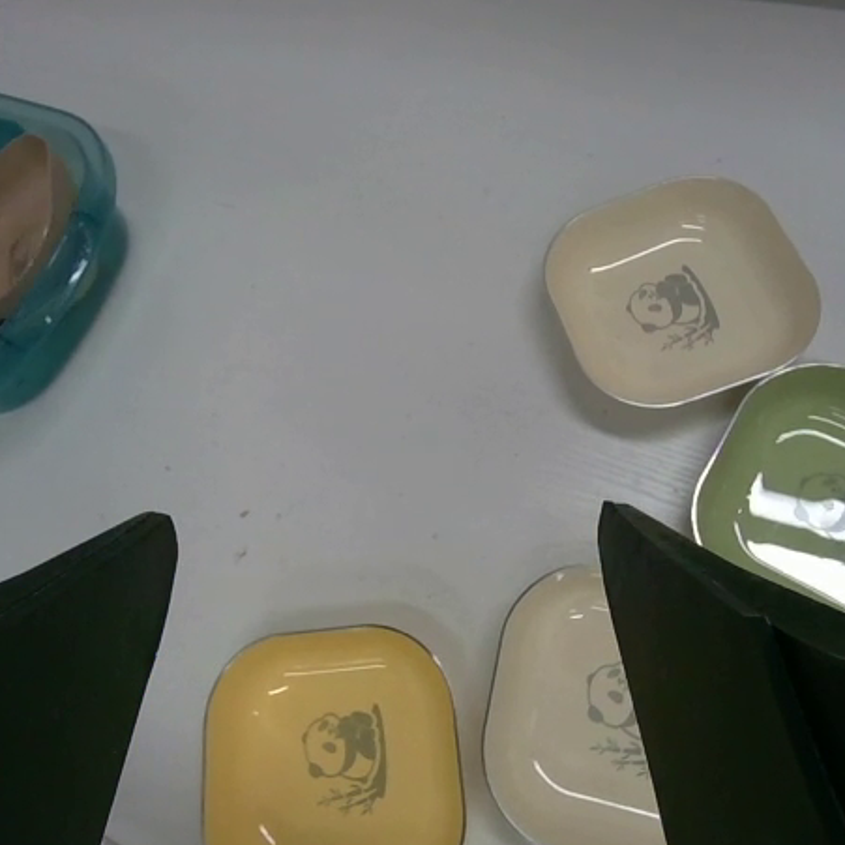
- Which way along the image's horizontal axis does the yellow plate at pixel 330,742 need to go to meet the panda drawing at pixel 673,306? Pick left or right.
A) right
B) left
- A
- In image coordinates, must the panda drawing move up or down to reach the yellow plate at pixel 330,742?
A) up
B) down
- B
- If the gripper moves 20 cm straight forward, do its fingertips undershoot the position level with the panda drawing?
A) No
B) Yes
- B
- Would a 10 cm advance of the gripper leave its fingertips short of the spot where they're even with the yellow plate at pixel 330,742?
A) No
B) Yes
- A
